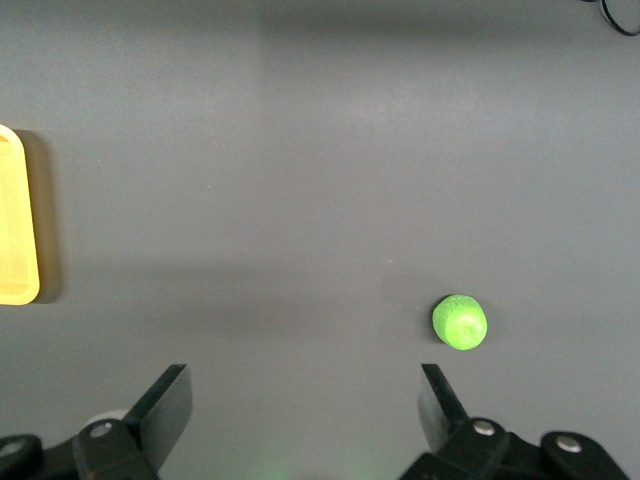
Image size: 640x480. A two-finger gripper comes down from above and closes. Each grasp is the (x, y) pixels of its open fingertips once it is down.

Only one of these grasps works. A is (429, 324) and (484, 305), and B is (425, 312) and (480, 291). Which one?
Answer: A

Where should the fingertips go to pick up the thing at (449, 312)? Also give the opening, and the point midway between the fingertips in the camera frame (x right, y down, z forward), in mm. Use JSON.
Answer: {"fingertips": [[434, 339], [484, 302]], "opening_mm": 90, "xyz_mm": [199, 116, 562]}

